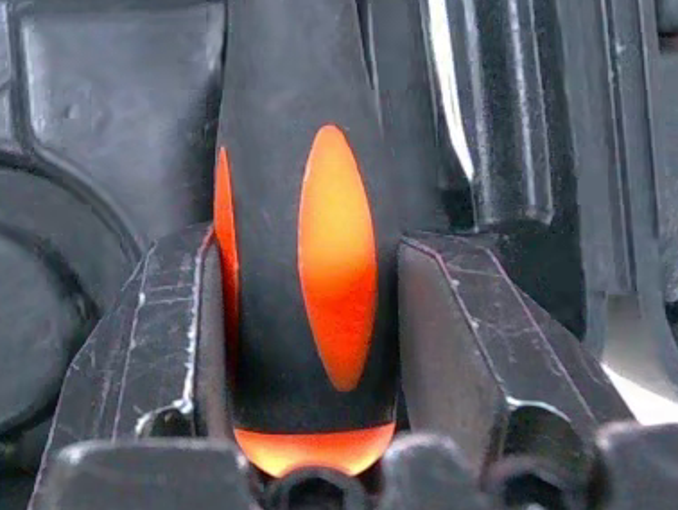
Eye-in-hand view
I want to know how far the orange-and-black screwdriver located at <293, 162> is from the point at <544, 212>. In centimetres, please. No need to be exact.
5 cm
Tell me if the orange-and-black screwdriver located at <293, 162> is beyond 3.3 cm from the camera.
Yes
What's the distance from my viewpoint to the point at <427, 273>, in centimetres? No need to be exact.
8 cm
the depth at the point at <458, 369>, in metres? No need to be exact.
0.07 m
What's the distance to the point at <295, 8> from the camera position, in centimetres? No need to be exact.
9 cm
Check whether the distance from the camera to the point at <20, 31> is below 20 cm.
Yes
